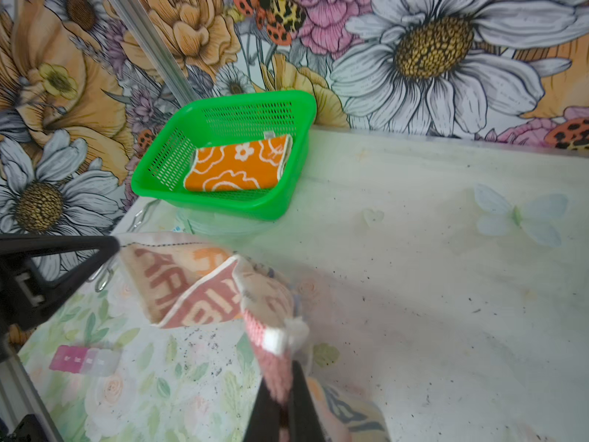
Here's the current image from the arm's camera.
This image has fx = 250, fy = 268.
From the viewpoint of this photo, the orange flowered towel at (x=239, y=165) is 55.3 centimetres away.
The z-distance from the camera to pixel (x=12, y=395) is 44.8 centimetres.
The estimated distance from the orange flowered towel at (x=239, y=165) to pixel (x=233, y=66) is 23.4 centimetres.
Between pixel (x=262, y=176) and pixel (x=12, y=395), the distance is 64.3 centimetres.
